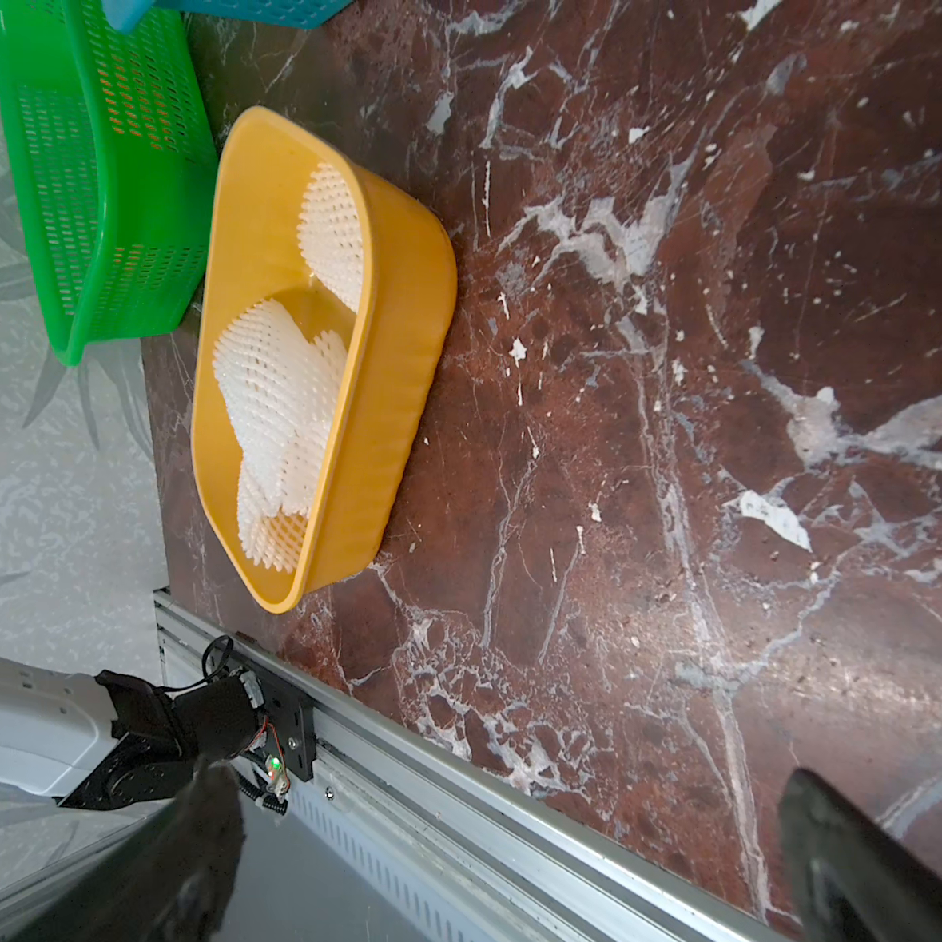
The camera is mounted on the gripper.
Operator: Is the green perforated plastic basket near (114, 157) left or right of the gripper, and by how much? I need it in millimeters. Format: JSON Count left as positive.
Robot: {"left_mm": 263}
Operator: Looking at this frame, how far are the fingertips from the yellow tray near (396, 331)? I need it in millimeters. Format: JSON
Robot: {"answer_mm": 202}
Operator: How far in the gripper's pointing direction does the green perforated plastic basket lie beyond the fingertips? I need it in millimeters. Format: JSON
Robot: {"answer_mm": 347}
